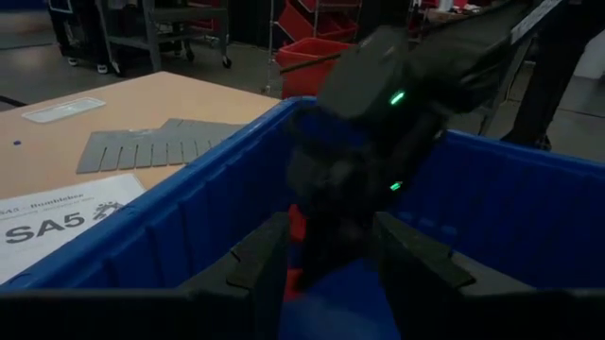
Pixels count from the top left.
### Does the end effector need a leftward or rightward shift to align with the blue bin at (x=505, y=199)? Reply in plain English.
Horizontally, the blue bin at (x=505, y=199) is offset from the gripper to the right.

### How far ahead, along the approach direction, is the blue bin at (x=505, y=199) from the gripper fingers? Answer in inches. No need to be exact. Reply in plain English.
The gripper's remaining advance to be level with the blue bin at (x=505, y=199) is 9 inches.

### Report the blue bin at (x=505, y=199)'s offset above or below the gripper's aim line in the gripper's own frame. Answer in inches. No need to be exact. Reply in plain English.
The up/down move of the end effector in its own frame that lines it up with the blue bin at (x=505, y=199) is 4 inches down.

